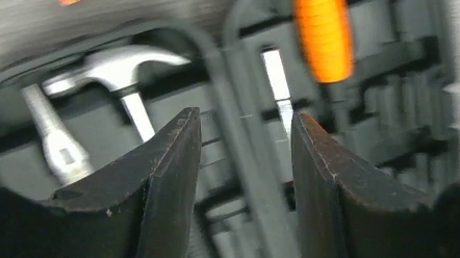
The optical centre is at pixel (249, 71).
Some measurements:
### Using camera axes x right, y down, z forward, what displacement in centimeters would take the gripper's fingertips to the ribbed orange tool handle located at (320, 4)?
(4.3, -5.6, 9.0)

